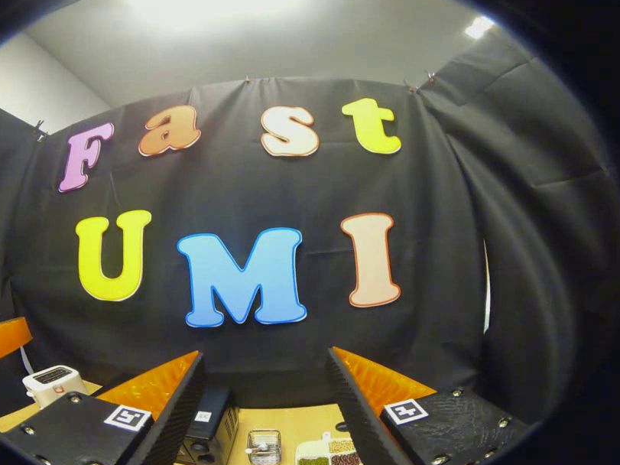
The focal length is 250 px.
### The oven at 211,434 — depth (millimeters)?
256

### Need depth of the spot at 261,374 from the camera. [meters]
0.541

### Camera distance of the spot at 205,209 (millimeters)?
603

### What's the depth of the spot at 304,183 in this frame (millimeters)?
659

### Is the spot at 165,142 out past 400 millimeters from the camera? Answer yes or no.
Yes.

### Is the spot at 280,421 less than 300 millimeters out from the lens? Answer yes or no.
No.

